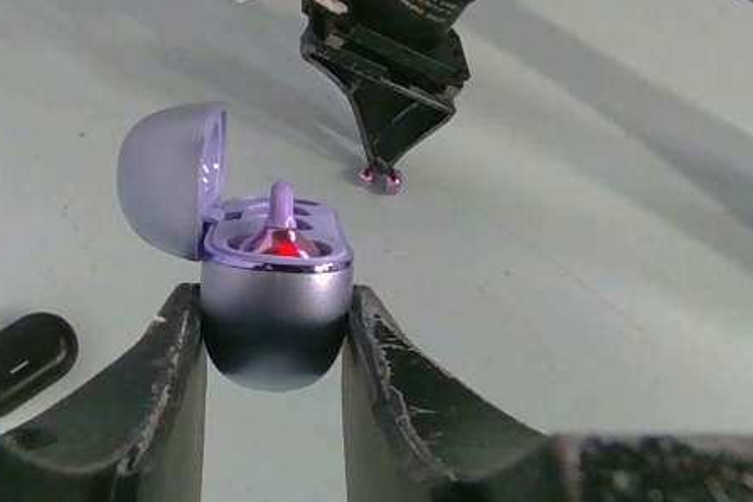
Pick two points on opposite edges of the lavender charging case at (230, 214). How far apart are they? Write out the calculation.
Actual size ~ 5.3 cm
Opposite edges: (168, 110), (325, 371)
Size in the image = sqrt((325 - 168)**2 + (371 - 110)**2) = 305 px
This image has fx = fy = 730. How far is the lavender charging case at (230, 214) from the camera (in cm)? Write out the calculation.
Distance = focal length * actual size / size in the image = 730 * 5.3 / 305 = 12.7 cm
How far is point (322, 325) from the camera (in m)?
0.124
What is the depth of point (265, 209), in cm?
13.0
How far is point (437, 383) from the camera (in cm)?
9.4
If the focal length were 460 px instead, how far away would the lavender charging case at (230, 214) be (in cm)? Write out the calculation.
Distance = focal length * actual size / size in the image = 460 * 5.3 / 305 = 8.0 cm
